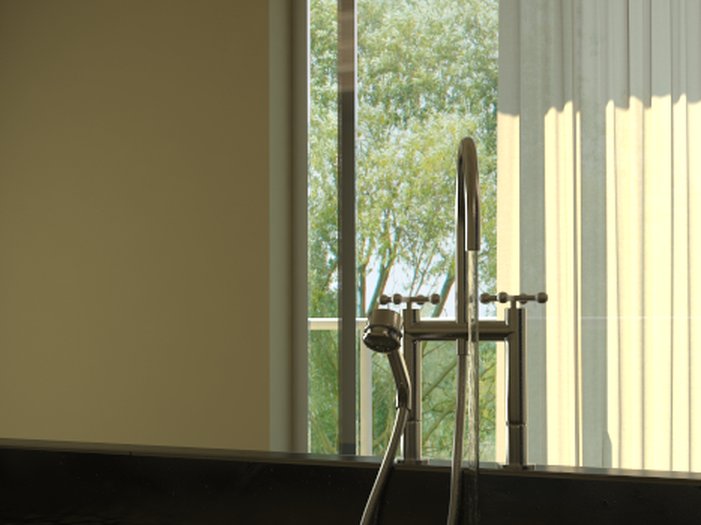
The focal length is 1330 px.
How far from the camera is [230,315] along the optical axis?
15.3 feet

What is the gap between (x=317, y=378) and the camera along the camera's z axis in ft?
15.4

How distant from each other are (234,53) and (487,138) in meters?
0.95

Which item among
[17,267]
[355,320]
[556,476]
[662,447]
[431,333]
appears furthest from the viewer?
[17,267]

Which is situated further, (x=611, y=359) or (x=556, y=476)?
(x=611, y=359)

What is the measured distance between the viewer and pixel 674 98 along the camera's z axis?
13.0 ft

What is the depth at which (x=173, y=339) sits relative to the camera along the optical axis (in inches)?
187

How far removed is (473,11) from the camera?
448 cm

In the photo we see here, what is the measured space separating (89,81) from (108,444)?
2.96 m

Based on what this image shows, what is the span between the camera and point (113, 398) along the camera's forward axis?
16.0 feet

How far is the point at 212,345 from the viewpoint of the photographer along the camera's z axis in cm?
468

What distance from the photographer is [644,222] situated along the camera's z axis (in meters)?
3.97

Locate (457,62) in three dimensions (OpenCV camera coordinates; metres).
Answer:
(0.36, -0.67, 4.50)

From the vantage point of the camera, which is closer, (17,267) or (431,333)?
(431,333)

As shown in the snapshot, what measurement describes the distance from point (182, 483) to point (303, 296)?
2633 millimetres

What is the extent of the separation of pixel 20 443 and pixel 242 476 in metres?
0.46

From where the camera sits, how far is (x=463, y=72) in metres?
4.49

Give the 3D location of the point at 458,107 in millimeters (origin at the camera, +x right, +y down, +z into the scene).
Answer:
(361, -520, 4491)

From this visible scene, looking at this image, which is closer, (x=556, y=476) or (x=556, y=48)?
(x=556, y=476)

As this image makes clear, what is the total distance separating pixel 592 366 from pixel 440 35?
126cm

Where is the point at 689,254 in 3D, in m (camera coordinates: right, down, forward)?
(0.99, -0.02, 3.92)

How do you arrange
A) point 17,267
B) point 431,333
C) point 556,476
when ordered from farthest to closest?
point 17,267 → point 431,333 → point 556,476

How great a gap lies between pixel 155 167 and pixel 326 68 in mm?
719
